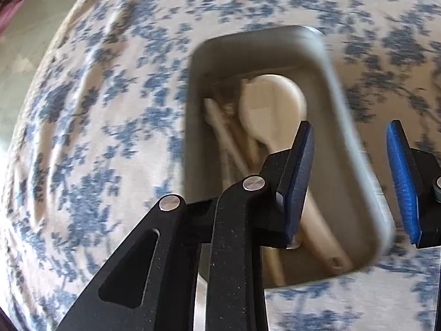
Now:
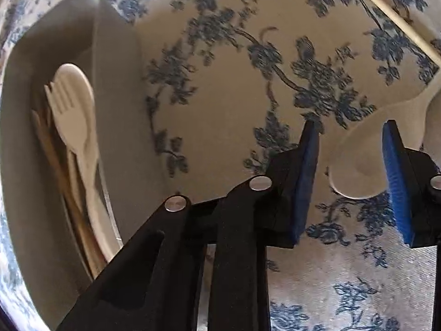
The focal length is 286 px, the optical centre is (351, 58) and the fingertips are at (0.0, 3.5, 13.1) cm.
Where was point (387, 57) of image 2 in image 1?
out of view
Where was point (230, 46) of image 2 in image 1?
[395, 94]
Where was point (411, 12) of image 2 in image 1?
out of view
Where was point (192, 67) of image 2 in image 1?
[370, 102]
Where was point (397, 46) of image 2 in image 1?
out of view
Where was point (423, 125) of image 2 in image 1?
out of view
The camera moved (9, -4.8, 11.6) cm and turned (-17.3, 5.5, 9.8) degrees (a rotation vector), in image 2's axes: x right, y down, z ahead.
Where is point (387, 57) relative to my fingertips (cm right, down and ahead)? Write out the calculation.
In image 1: out of view, so can't triangulate
Estimated depth ~ 16.7 cm
Right of the camera = (x - centre x) * depth / focal length = (387 - 351) * 16.7 / 286 = 2.1 cm
Down from the camera = (y - centre y) * depth / focal length = (57 - 58) * 16.7 / 286 = -0.1 cm
From the fingertips = (right, down, depth) - fingertips = (2.1, -0.1, 16.7) - (0.0, 3.5, 13.1) = (2.1, -3.6, 3.6) cm
Between the fingers? no
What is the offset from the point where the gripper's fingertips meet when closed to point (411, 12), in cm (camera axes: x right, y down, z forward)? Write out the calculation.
In image 1: out of view, so can't triangulate
Estimated depth ~ 18.4 cm
Right of the camera = (x - centre x) * depth / focal length = (411 - 351) * 18.4 / 286 = 3.9 cm
Down from the camera = (y - centre y) * depth / focal length = (12 - 58) * 18.4 / 286 = -3.0 cm
From the fingertips = (right, down, depth) - fingertips = (3.9, -3.0, 18.4) - (0.0, 3.5, 13.1) = (3.9, -6.5, 5.3) cm
Between the fingers? no
